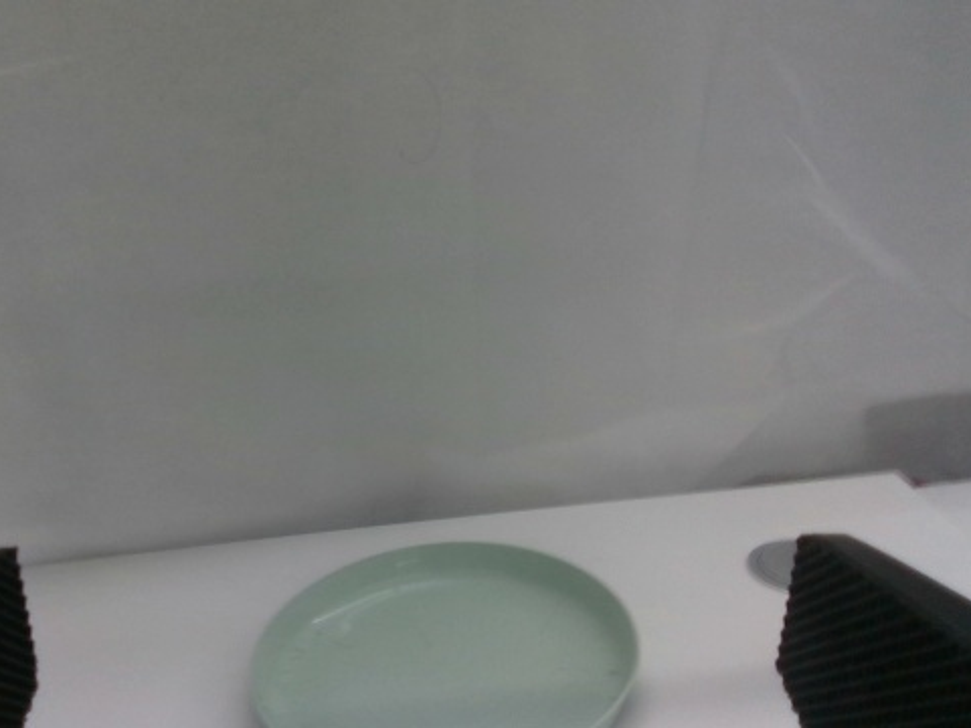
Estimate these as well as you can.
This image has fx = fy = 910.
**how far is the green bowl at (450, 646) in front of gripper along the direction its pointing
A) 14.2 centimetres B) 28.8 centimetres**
B)

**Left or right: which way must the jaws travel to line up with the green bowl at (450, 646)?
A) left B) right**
B)

